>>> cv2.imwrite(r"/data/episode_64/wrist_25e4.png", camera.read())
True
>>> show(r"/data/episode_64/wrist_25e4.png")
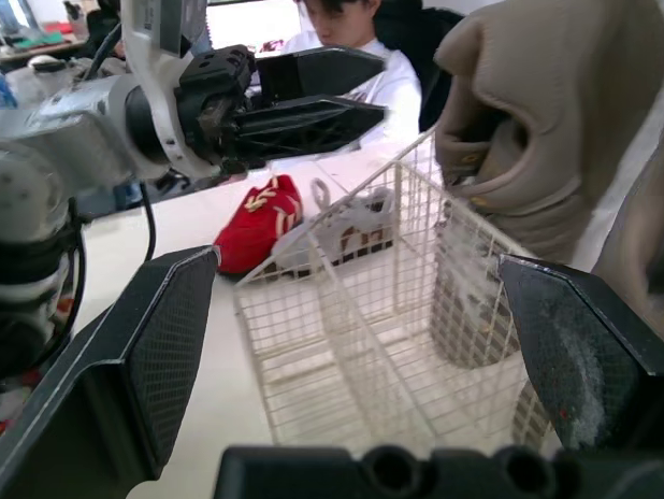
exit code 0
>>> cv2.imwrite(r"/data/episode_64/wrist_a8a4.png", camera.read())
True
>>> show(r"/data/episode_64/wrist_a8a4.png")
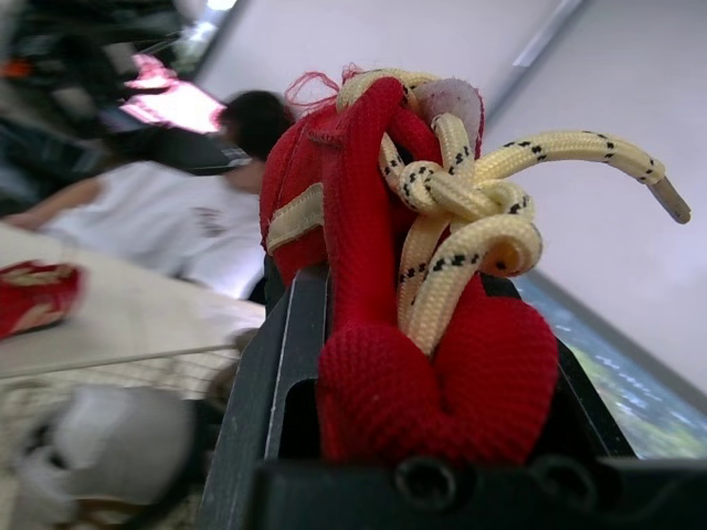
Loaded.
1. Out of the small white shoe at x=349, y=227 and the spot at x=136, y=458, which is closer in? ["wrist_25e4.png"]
spot at x=136, y=458
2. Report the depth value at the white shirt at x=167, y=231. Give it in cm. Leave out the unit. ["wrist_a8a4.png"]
97.9
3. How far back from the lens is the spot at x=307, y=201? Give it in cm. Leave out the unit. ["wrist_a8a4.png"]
9.1
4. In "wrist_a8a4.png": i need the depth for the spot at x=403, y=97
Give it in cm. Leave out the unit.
8.2
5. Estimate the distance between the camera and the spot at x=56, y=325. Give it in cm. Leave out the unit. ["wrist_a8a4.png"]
48.6
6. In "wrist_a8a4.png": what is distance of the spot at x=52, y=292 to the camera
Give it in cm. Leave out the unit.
45.8
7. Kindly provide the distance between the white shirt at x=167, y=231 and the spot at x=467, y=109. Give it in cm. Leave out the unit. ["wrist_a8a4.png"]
101.0
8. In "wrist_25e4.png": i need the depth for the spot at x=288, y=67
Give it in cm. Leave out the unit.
23.3
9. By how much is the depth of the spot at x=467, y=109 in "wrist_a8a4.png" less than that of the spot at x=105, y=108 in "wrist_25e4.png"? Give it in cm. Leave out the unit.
14.0
